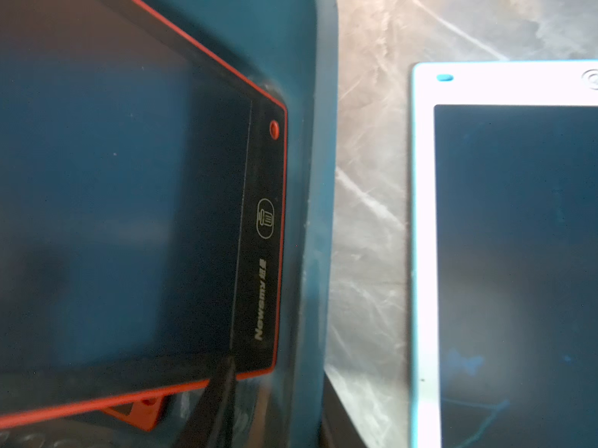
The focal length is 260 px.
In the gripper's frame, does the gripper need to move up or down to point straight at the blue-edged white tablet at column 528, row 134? Up
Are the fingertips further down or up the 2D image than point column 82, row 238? Down
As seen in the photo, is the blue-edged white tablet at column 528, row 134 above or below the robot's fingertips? Above
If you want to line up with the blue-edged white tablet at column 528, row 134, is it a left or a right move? Right
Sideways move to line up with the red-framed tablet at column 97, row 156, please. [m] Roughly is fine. 0.07 meters to the left
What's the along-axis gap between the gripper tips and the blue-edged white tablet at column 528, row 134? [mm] 88 millimeters
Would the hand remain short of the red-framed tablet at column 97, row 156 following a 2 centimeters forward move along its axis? Yes
